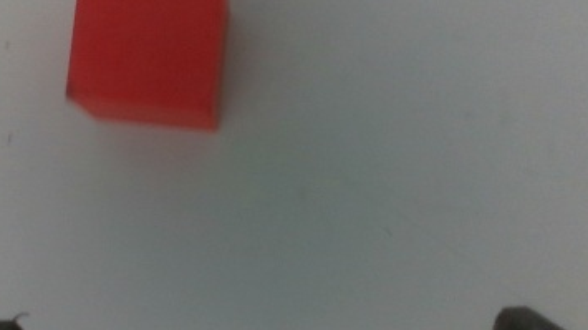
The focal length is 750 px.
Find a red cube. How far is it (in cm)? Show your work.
Pixel: (148, 38)
Opposite edges: (74, 33), (224, 49)
Apparent span = sqrt((224 - 74)^2 + (49 - 33)^2) = 151 px
Real span: about 5.2 cm
Depth = focal length * real span / apparent span = 750 * 5.2 / 151 = 25.8 cm
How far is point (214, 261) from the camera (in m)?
0.303
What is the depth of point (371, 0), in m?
0.313
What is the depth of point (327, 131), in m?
0.307
